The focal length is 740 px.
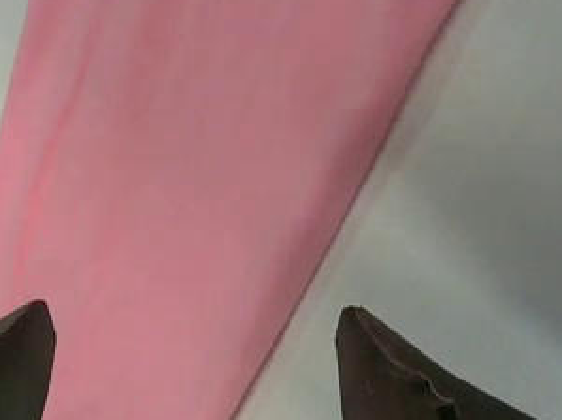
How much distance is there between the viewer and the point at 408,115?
0.204 metres

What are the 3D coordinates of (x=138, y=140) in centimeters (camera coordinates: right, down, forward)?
(-5.5, -2.7, 28.2)

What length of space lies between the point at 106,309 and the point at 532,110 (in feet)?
0.641

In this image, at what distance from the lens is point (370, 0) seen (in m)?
0.209

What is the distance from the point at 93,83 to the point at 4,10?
0.097 m

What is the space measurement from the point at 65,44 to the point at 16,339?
0.223 m

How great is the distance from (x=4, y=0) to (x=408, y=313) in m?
0.266

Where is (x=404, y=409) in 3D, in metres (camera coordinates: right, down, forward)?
(0.016, 0.027, 0.098)

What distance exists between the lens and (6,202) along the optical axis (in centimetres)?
36.9

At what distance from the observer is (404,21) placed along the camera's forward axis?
0.201m

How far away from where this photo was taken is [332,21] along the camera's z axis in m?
0.218

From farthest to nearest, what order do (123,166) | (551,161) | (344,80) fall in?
1. (123,166)
2. (344,80)
3. (551,161)

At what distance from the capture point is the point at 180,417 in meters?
0.278

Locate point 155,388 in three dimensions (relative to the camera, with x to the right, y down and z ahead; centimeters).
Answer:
(-5.0, 7.1, 28.8)

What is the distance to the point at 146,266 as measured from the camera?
0.938 ft

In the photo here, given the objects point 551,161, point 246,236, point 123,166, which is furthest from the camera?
point 123,166

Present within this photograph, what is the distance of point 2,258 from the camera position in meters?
0.373

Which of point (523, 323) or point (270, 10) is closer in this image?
point (523, 323)

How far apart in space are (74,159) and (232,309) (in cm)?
11.1

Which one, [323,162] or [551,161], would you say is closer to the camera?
[551,161]

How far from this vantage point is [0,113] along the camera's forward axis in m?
0.368

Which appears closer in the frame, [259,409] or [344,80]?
[344,80]

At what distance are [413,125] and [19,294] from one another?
0.789ft
